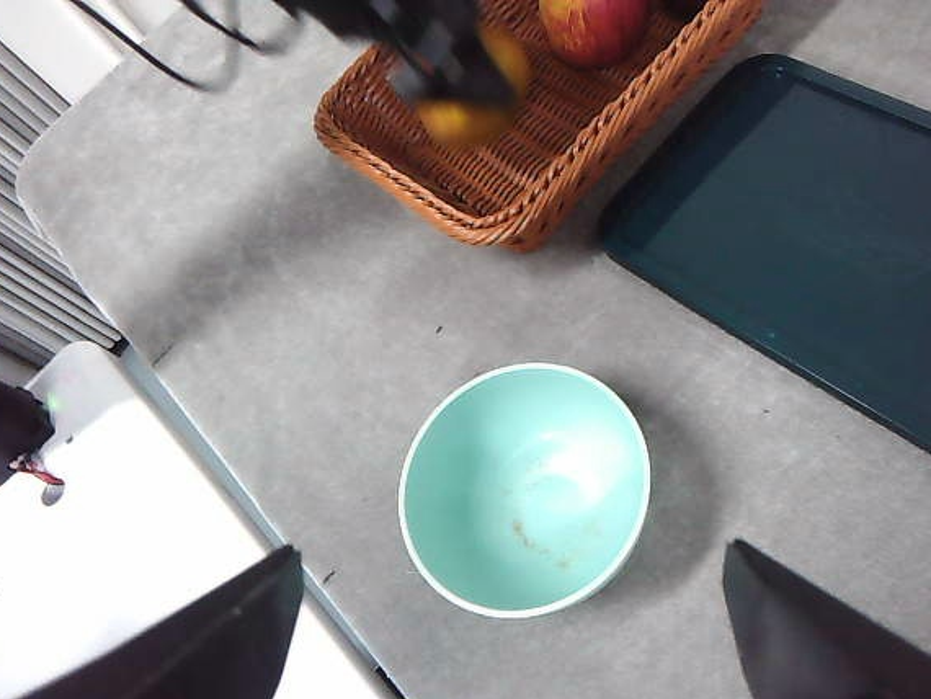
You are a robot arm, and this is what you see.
From the hand's current position, the basket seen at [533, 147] is to the right.
The approach-axis offset between the TCP and the basket is 402 millimeters.
With respect to the gripper tips, the lateral displacement of the flat black tray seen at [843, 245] is 174 millimeters to the right.
In this camera frame, the fingers aim at the basket once they move up.
The left/right gap between the gripper fingers and the bowl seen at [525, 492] measures 6 millimeters to the right.
The camera depth at the bowl is 391 millimeters.
Moving straight along its axis, the tool tip reaches the level of the flat black tray after 286 millimeters.
